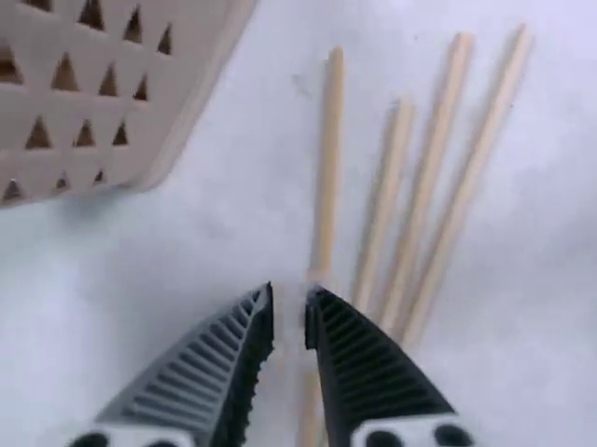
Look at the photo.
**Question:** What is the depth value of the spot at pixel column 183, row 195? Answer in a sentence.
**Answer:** The image puts the spot at pixel column 183, row 195 at a depth of 0.167 metres.

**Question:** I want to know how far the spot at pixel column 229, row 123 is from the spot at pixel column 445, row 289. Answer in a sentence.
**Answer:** The estimated distance from the spot at pixel column 445, row 289 to the spot at pixel column 229, row 123 is 0.100 metres.

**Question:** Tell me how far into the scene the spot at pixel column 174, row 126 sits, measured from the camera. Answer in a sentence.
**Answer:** From where the picture was taken, the spot at pixel column 174, row 126 is about 0.157 metres away.

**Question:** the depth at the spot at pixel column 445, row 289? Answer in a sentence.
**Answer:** The spot at pixel column 445, row 289 lies at roughly 0.152 metres from the camera.

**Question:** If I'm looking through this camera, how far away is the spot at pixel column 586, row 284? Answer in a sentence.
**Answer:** From the lens, the spot at pixel column 586, row 284 is about 0.142 metres away.

